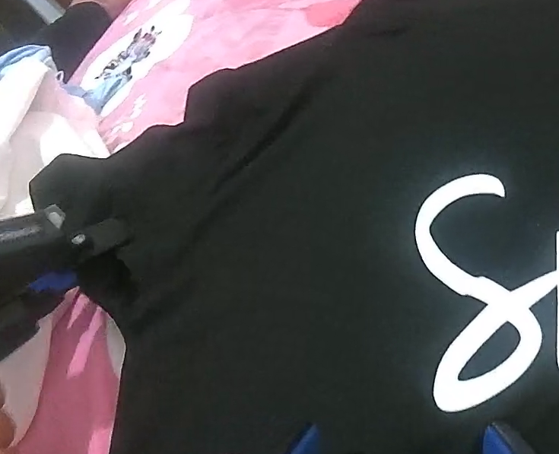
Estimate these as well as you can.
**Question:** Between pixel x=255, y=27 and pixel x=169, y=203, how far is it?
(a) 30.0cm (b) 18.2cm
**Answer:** (b) 18.2cm

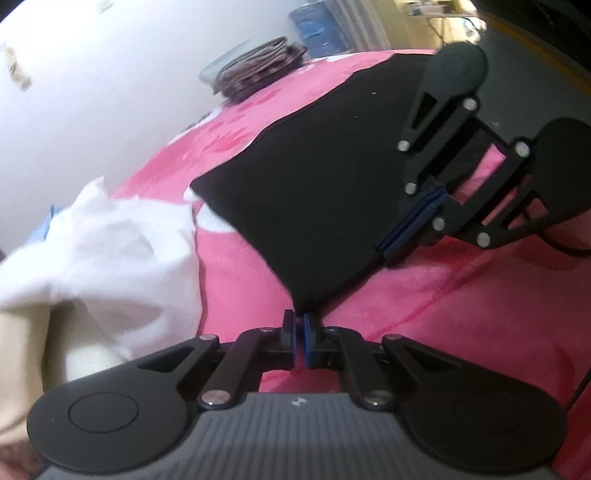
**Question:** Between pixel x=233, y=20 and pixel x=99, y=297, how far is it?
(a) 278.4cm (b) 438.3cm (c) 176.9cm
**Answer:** (c) 176.9cm

